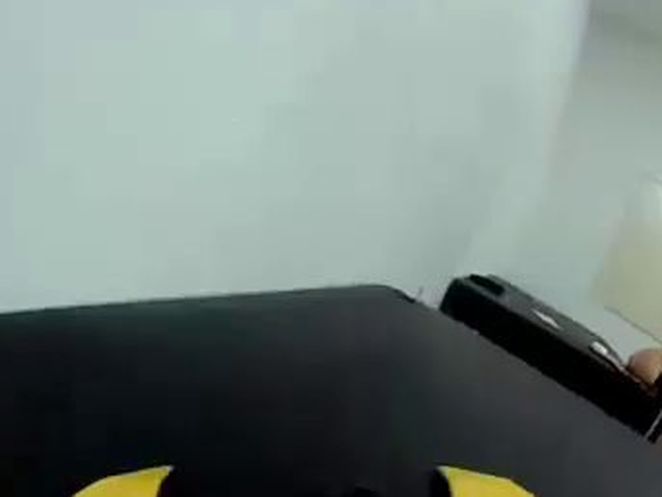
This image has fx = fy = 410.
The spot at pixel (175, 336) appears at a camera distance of 20.5cm.
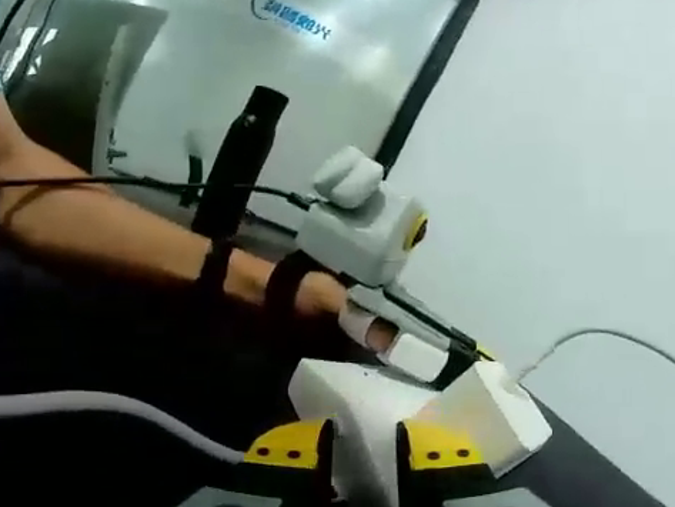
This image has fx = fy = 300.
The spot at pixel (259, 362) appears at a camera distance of 18.3cm.
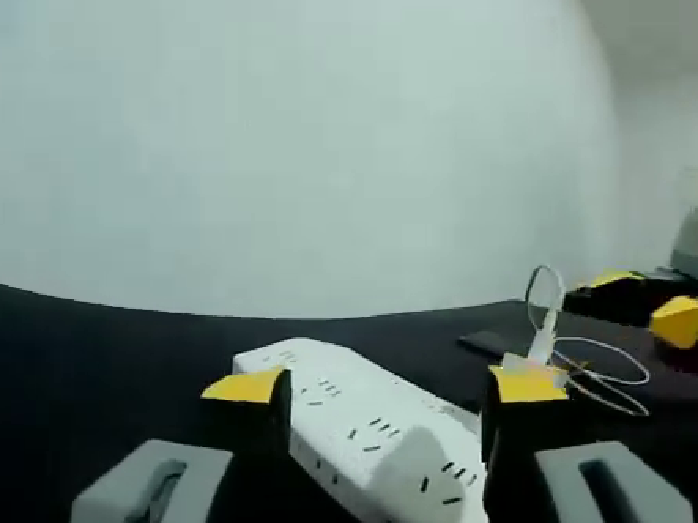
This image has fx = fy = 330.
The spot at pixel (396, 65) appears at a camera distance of 45.8cm.
